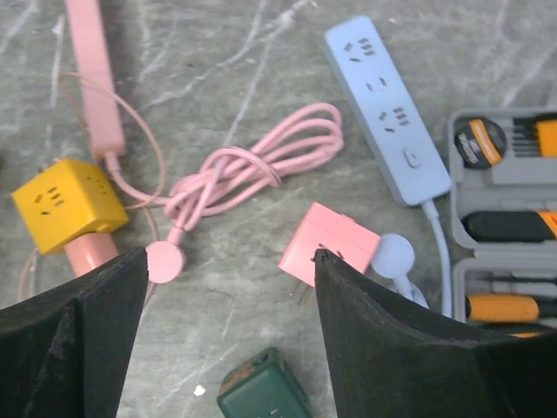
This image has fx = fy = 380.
### Nudging the pink strip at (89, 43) so it sits nearer the image's vertical centre line means moving it which way, right or left? Format: JSON
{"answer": "right"}

### If the yellow plastic cube socket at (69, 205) were pushed toward the right edge of the photo, would it get horizontally farther from the pink rectangular plug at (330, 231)? Format: JSON
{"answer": "no"}

### A bar sliding in from the right side of the image would reach which one last, the pink strip or the pink rectangular plug? Format: JSON
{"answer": "the pink strip"}

### If this photo were flipped upside down, would the pink strip appear above the pink rectangular plug? Format: JSON
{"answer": "no"}

### To lose sight of the yellow plastic cube socket as quickly as possible by panning, which way should the camera go, right or left? Format: JSON
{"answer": "right"}

